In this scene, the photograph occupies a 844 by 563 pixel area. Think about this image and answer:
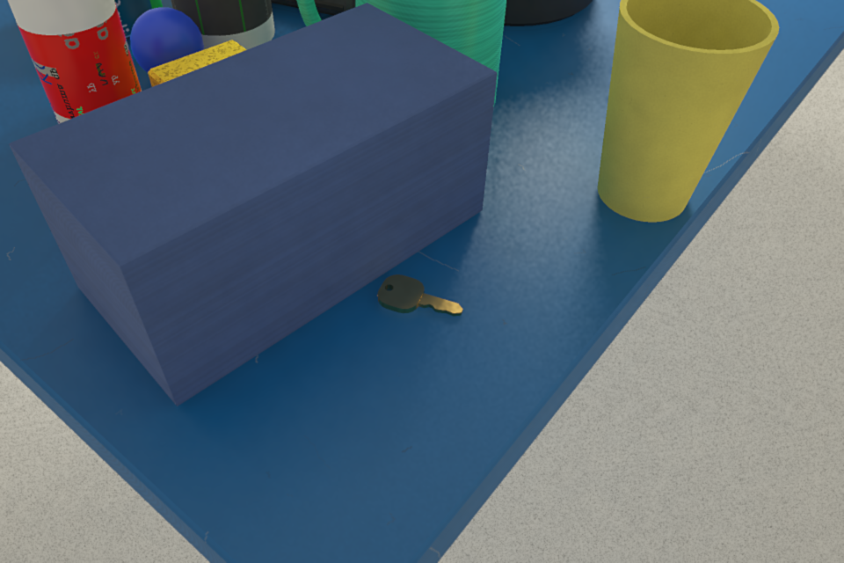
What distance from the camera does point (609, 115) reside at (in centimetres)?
34.5

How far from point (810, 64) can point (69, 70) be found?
0.456 m

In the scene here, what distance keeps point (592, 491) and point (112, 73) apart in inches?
40.62

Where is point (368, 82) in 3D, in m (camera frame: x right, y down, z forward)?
(-0.023, -0.085, 0.303)

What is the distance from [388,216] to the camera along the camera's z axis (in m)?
0.314

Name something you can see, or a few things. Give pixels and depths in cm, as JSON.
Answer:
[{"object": "ball", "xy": [163, 37], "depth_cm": 41.9}, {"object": "key", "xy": [412, 296], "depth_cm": 32.4}]

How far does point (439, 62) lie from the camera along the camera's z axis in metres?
0.315

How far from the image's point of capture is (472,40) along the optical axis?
380mm

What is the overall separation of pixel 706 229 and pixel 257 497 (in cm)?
154.9

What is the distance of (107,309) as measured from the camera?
0.293 metres

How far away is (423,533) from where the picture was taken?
0.251 metres

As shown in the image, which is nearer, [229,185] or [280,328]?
[229,185]

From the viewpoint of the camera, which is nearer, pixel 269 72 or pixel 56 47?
pixel 269 72

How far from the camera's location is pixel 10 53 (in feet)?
1.542

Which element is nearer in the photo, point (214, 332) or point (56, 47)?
point (214, 332)

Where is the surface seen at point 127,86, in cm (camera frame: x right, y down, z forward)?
(-14.9, -9.9, 36.1)

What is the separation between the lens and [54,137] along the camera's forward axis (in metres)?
0.272

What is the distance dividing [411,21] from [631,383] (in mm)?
1083
